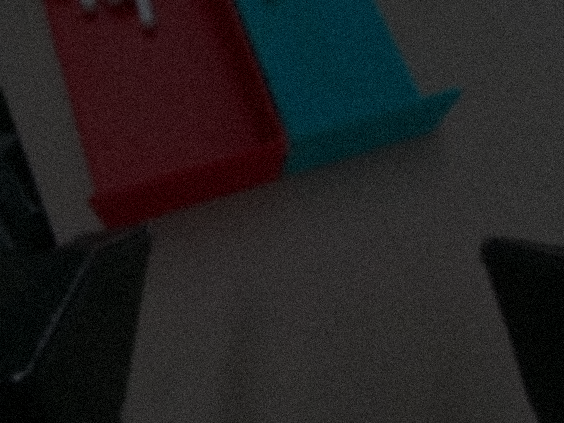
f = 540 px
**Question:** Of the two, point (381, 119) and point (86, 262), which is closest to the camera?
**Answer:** Point (86, 262)

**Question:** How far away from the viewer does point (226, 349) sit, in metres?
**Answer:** Around 0.200m

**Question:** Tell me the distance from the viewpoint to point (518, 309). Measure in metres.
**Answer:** Around 0.089m

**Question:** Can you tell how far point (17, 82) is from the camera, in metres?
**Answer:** Around 0.232m

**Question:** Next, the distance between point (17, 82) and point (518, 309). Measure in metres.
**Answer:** Around 0.221m

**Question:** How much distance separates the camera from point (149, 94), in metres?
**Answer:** Around 0.231m

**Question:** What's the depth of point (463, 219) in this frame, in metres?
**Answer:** Around 0.226m

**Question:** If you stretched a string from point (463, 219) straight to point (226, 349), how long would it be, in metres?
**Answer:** Around 0.112m

